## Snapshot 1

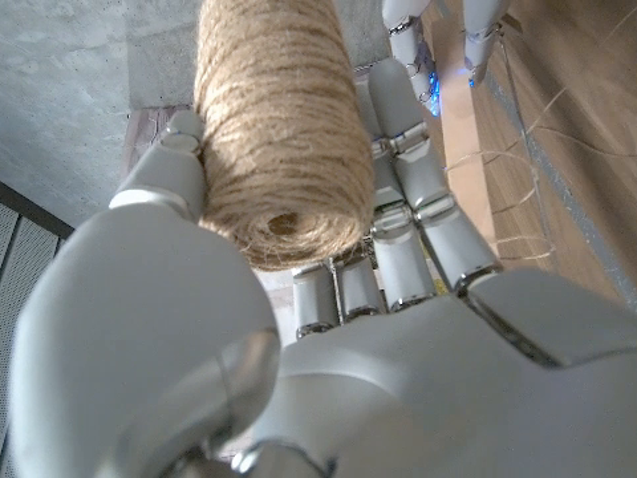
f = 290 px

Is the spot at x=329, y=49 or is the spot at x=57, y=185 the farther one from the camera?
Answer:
The spot at x=57, y=185.
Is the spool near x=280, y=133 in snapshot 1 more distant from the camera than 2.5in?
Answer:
Yes.
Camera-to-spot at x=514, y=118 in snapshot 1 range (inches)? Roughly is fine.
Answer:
18in.
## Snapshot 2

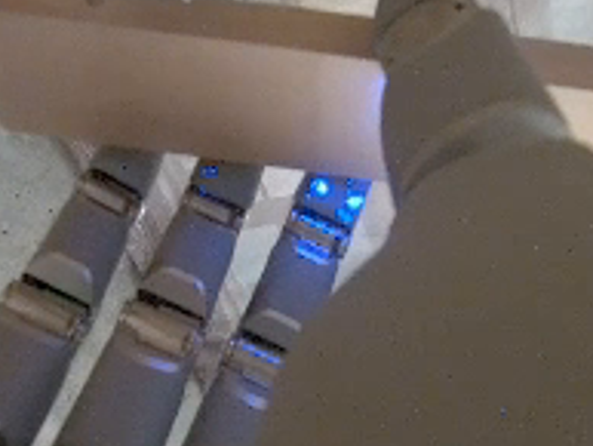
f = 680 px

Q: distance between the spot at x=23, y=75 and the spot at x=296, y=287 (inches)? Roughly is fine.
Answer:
3in.
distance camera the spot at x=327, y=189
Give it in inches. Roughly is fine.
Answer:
6in.
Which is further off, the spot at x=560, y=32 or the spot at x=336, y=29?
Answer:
The spot at x=560, y=32.
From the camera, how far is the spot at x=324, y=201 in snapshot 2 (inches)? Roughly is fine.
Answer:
6in.
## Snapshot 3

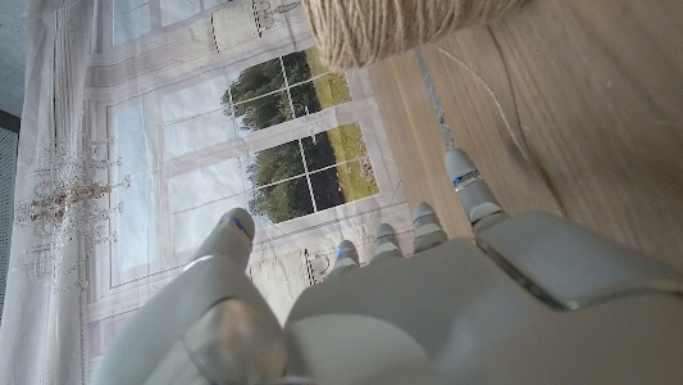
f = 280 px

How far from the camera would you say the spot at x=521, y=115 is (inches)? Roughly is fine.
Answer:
7in.
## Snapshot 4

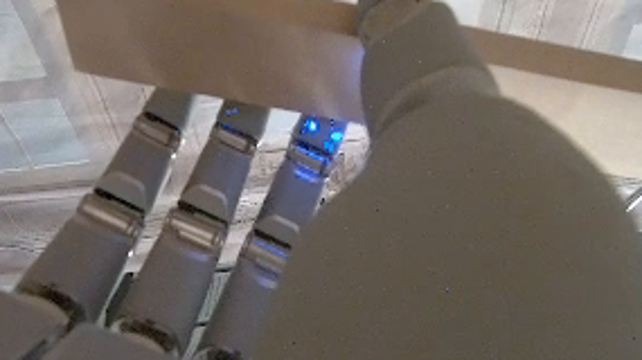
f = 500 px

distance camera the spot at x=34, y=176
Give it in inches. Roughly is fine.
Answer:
28in.
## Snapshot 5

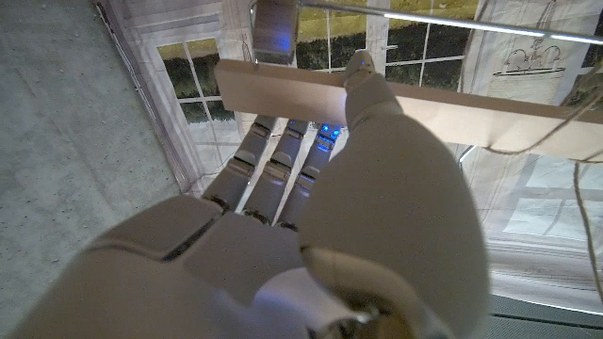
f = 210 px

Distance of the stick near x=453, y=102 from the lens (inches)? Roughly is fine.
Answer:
5in.
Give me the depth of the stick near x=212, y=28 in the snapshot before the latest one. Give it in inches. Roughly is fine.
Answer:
5in.
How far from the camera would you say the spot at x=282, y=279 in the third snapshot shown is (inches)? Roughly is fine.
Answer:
20in.
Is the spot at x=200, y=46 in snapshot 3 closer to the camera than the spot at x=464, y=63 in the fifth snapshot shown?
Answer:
No.
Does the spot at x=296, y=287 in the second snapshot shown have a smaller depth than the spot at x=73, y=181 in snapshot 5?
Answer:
Yes.
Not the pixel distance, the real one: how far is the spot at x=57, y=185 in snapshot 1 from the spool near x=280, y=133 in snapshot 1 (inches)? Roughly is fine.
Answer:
62in.
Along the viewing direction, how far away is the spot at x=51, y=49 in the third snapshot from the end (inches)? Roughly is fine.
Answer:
27in.
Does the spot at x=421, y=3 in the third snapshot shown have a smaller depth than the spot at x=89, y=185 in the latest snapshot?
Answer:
Yes.
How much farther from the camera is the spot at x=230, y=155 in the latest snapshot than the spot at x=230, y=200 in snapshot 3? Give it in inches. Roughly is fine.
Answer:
4in.
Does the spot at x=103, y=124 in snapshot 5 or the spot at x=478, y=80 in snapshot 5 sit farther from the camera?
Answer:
The spot at x=103, y=124 in snapshot 5.
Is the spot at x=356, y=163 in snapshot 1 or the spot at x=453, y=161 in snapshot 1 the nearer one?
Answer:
The spot at x=356, y=163 in snapshot 1.
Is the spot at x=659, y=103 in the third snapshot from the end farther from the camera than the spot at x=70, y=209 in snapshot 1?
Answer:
No.
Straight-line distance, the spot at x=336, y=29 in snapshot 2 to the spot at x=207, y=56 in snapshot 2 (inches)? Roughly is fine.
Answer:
1in.
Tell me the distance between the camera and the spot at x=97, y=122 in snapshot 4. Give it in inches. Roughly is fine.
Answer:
27in.
